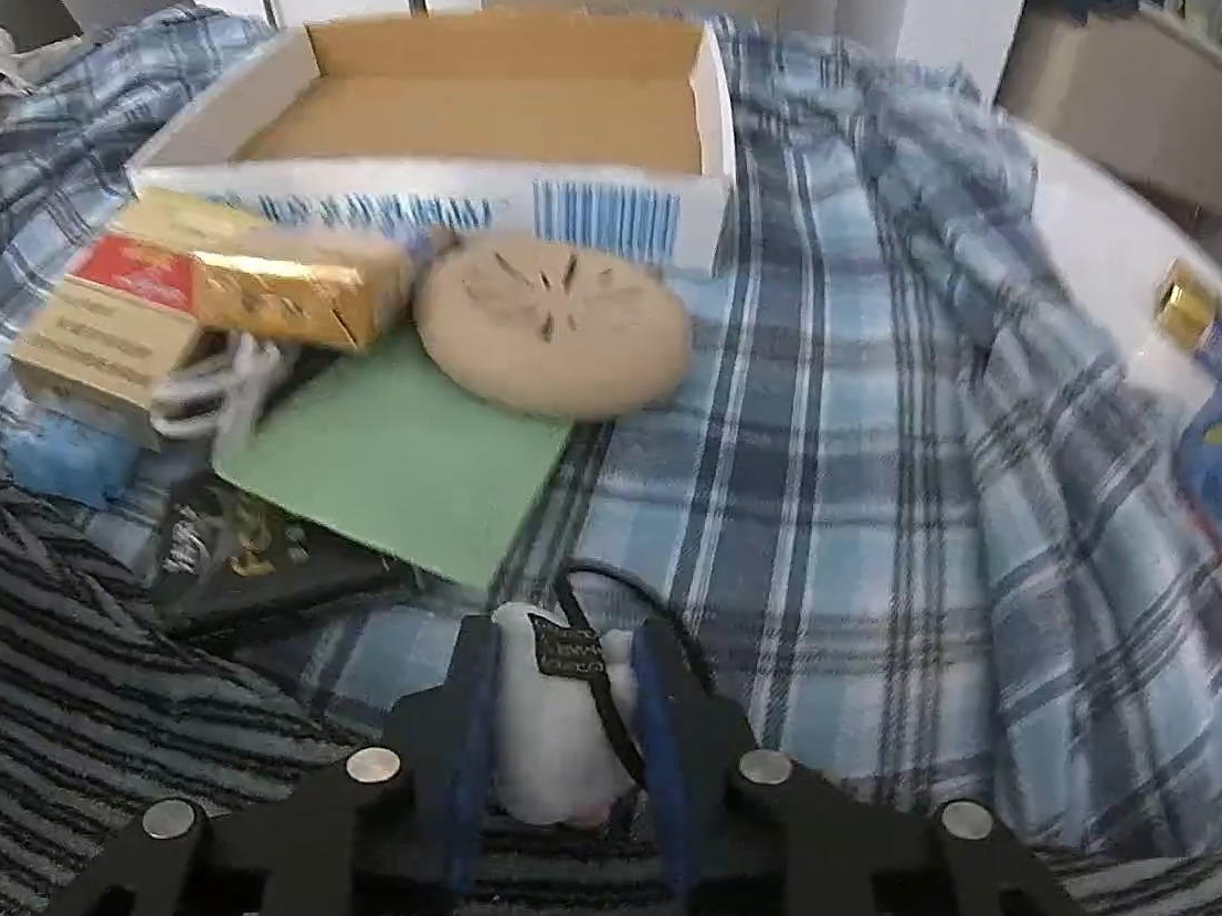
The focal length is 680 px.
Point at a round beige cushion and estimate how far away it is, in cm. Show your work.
Location: (544, 326)
Edge pixels: (417, 300), (689, 359)
Apparent span = sqrt((689 - 417)^2 + (359 - 300)^2) = 278 px
Physical span: about 7.6 cm
Depth = focal length * physical span / apparent span = 680 * 7.6 / 278 = 18.6 cm
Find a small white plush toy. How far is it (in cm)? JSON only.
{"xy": [561, 770], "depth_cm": 10.4}
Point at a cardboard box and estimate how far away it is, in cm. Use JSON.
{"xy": [114, 326], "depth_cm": 16.4}
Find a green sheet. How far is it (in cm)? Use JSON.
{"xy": [378, 451], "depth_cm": 16.0}
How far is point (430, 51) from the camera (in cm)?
33.5
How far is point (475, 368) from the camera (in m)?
0.173
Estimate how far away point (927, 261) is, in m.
0.224
